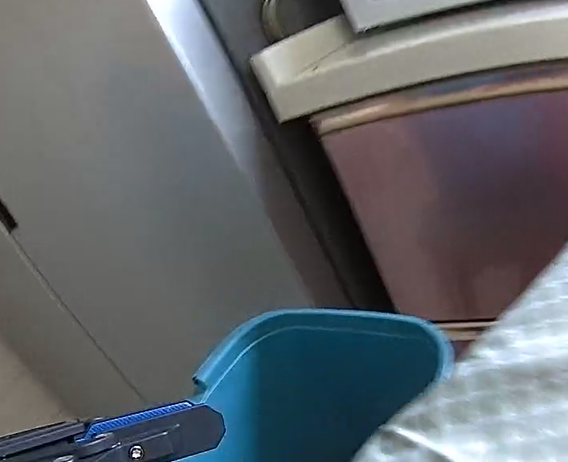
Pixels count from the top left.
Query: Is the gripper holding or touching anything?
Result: Can't tell; pale checked material is nearby
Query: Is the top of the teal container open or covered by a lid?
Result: The top of the teal container is open.
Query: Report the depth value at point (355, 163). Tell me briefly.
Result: Approximately 57.1 centimeters.
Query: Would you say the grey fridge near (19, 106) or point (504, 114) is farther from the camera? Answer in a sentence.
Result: The grey fridge near (19, 106) is further away.
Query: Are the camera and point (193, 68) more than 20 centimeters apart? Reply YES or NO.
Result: YES
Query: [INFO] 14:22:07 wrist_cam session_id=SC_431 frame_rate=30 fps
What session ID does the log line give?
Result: SC_431
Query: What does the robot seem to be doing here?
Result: It seems to be reaching over a teal bin, perhaps to drop something in, though the photo doesn't make this certain.
